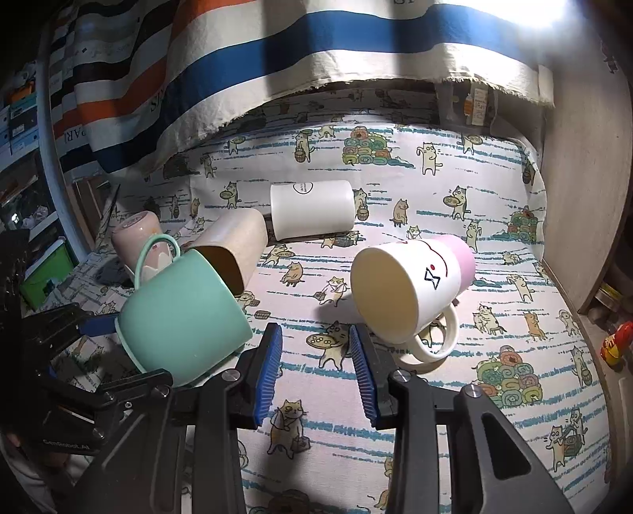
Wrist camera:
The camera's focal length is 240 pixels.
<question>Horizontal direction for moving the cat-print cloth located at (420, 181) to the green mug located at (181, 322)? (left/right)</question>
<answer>left</answer>
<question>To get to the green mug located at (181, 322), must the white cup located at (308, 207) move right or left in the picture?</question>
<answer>left</answer>
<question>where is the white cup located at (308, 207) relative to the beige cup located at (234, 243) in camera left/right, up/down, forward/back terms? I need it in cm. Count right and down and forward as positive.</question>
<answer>(+7.4, -5.3, +7.2)</answer>
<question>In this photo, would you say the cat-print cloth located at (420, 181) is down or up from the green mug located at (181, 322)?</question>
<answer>up</answer>
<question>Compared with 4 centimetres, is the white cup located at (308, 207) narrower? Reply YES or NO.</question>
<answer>NO</answer>
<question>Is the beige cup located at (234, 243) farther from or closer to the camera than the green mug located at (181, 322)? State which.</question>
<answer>farther</answer>
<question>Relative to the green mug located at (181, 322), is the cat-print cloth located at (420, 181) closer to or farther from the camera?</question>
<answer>farther</answer>
